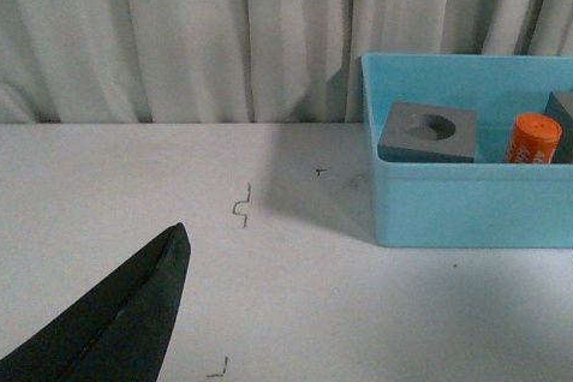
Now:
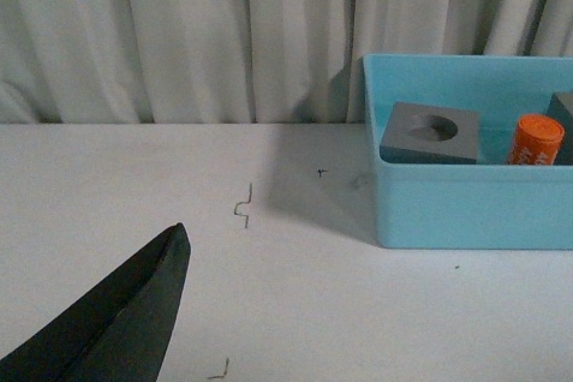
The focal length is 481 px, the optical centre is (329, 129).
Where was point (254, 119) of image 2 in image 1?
[252, 119]
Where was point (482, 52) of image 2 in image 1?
[480, 51]
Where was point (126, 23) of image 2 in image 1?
[125, 23]
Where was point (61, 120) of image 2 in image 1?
[60, 120]
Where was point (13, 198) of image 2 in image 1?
[12, 198]
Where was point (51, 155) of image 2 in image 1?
[49, 155]
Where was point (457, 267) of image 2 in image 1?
[455, 265]
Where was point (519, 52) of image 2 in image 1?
[517, 50]
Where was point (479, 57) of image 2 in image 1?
[477, 56]
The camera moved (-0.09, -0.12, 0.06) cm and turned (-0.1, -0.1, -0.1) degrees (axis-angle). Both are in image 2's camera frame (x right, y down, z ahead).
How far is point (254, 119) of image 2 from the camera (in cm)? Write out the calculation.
Match in image 1: (252, 119)
Lens distortion: small
Corrected for the turn = (252, 119) rotated by (0.1, 0.1, 0.1) degrees = (253, 118)
Parallax in x = 253 − 254 = -1 px, too small to triangulate
Depth by eye ≈ 63.6 cm
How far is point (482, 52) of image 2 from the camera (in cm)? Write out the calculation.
Match in image 1: (480, 51)
Lens distortion: small
Corrected for the turn = (480, 51) rotated by (0.1, 0.1, 0.1) degrees = (481, 50)
Parallax in y = 50 − 52 = -2 px, too small to triangulate
Depth by eye ≈ 59.6 cm
